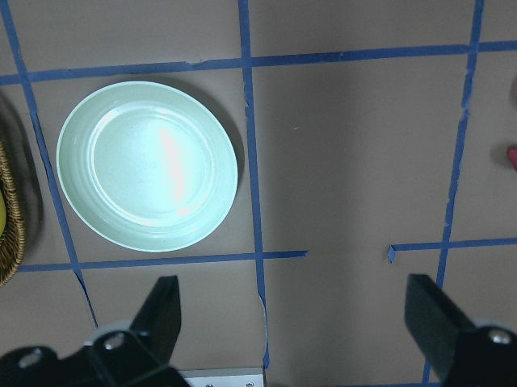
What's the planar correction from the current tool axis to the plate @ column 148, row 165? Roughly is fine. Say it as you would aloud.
left by fifteen centimetres and up by one centimetre
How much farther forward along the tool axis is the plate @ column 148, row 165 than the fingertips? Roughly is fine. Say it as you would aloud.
twenty-eight centimetres
